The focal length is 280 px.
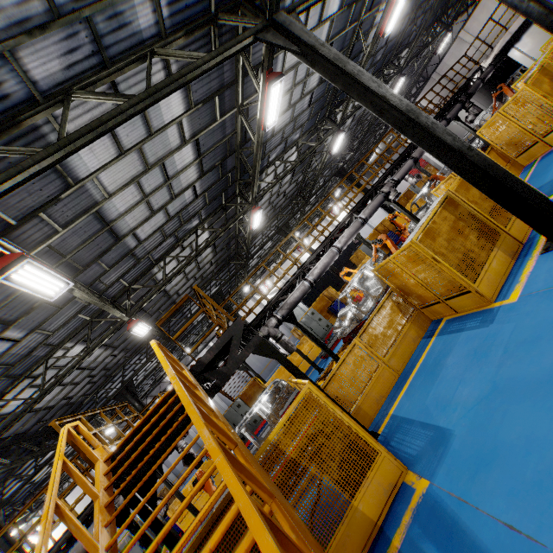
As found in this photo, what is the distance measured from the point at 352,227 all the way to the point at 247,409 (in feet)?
42.8

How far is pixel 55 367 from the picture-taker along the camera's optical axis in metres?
11.4

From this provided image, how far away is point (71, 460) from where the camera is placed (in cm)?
861

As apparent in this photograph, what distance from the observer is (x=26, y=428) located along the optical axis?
1305 cm

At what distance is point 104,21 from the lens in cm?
495

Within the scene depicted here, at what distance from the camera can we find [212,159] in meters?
10.4

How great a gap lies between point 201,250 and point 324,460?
989 cm

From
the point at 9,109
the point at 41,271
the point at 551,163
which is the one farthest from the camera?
the point at 551,163

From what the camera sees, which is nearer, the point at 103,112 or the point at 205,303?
the point at 103,112

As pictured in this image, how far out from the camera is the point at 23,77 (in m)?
4.53

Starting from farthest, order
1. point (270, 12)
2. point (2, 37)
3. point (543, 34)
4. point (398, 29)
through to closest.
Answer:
point (543, 34)
point (398, 29)
point (270, 12)
point (2, 37)

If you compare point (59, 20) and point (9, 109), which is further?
point (9, 109)

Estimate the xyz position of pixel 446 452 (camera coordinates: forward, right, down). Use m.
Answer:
(4.42, 2.72, 2.81)

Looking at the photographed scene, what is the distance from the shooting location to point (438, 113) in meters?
16.4

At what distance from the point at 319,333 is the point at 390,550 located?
16.0 m

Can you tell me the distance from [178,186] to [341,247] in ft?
22.6

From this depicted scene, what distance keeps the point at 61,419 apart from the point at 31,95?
6.23 meters

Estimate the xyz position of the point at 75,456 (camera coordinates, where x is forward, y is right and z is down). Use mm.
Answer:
(8664, -6295, 5645)

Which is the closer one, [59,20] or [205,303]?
[59,20]

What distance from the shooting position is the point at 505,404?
4137 millimetres

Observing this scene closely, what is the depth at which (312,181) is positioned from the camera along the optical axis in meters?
24.2

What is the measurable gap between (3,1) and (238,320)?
6378mm

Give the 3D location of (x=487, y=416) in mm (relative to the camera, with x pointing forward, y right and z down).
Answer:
(4246, 3244, 2156)
